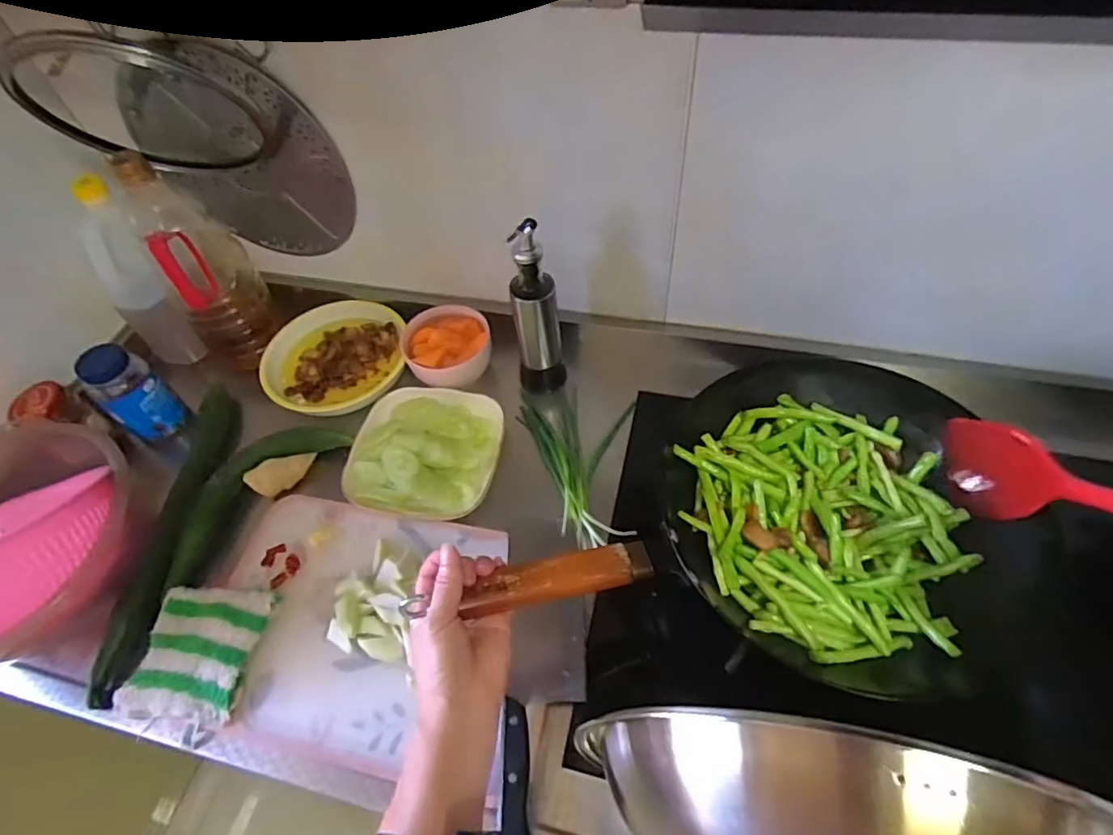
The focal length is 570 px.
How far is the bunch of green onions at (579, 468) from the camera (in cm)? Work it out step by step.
Opposite edges: (563, 386), (563, 534)
Actual span: about 17.9 cm
Span in pixels = 534 - 386 = 148 px
Depth = focal length * actual span / span in pixels = 570 * 17.9 / 148 = 68.9 cm
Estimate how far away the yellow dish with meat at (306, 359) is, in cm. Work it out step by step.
Opposite edges: (259, 363), (405, 363)
Actual span: about 20.1 cm
Span in pixels = 405 - 259 = 146 px
Depth = focal length * actual span / span in pixels = 570 * 20.1 / 146 = 78.5 cm
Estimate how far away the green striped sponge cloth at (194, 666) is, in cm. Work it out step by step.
Opposite edges: (115, 709), (274, 596)
Actual span: about 19.5 cm
Span in pixels = sqrt((274 - 115)^2 + (709 - 596)^2) = 195 px
Depth = focal length * actual span / span in pixels = 570 * 19.5 / 195 = 57.0 cm
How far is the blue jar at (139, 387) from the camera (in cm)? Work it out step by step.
Opposite edges: (88, 349), (173, 437)
Actual span: about 15.5 cm
Span in pixels = sqrt((173 - 88)^2 + (437 - 349)^2) = 122 px
Depth = focal length * actual span / span in pixels = 570 * 15.5 / 122 = 72.4 cm
